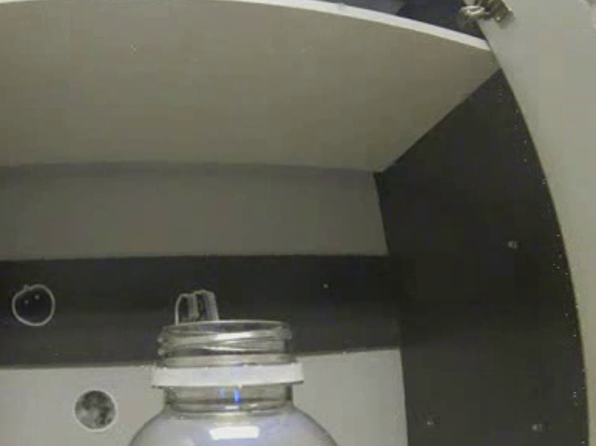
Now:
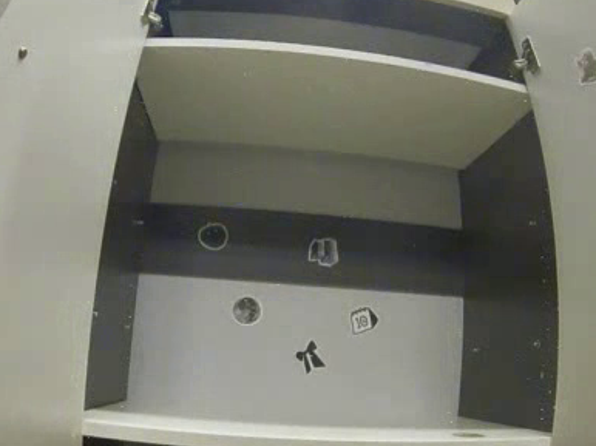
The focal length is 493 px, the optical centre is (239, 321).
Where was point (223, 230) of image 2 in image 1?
[47, 295]
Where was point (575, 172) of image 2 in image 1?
out of view
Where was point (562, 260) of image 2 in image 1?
[586, 308]
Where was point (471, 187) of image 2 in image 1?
[393, 196]
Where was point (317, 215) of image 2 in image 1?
[183, 257]
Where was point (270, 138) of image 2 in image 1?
[106, 148]
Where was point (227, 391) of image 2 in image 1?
out of view
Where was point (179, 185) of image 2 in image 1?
out of view
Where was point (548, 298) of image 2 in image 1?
[559, 366]
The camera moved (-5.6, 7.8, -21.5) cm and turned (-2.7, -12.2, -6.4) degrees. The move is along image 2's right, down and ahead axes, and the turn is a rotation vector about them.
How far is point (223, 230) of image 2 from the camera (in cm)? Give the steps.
Same point in image 1: (47, 295)
Lens distortion: too large to triangulate
Depth by eye ≈ 67.7 cm
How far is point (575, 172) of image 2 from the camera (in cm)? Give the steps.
Same point in image 1: out of view, so can't triangulate
Depth by eye ≈ 39.2 cm
